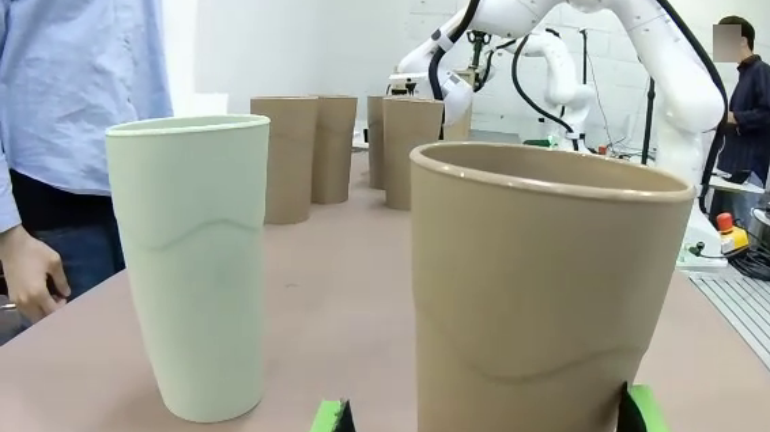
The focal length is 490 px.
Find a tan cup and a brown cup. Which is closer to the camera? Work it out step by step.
Tan cup: pixel (546, 249), depth ≈ 11.4 cm
Brown cup: pixel (412, 120), depth ≈ 66.6 cm
Comparison: 11.4 < 66.6
Closer to the camera: tan cup
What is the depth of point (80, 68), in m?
0.520
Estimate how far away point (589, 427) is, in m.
0.141
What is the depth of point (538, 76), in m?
2.901
